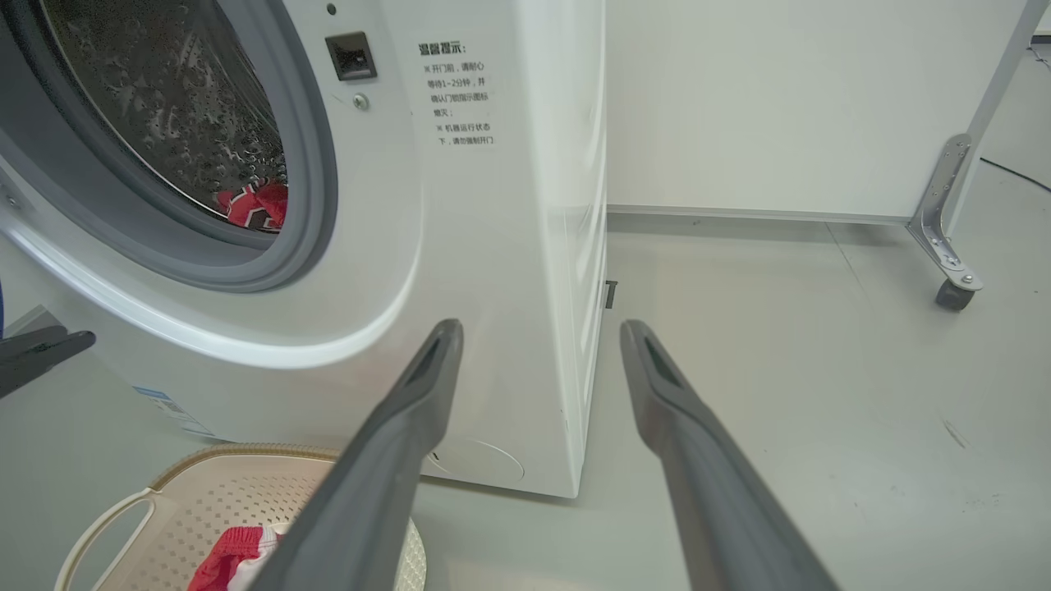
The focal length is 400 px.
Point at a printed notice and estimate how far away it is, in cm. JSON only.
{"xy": [454, 71], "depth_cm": 17.2}
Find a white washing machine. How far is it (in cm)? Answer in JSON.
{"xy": [305, 171], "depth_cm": 23.7}
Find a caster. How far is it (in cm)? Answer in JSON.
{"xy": [954, 298], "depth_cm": 59.9}
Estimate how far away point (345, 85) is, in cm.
20.4
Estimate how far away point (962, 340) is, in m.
0.562
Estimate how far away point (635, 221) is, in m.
0.897
